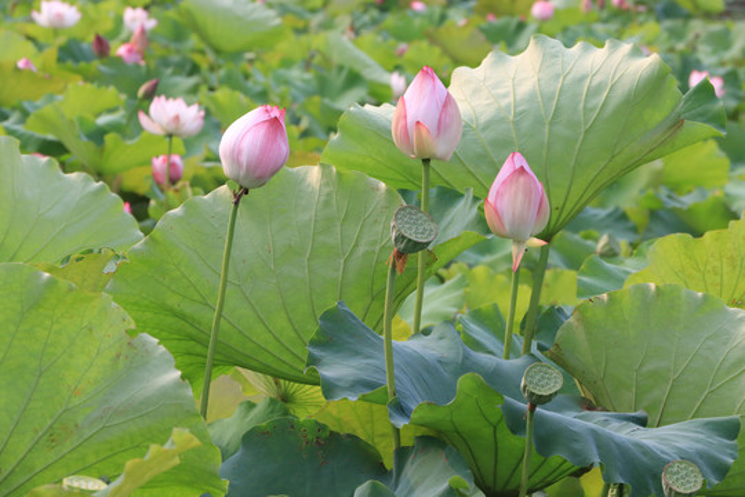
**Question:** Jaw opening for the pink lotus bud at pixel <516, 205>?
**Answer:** 0.09 m

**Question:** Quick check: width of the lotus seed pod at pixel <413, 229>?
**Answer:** 0.06 m

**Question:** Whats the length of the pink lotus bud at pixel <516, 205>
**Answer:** 0.16 m

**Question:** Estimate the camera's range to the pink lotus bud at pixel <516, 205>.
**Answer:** 1.92 m

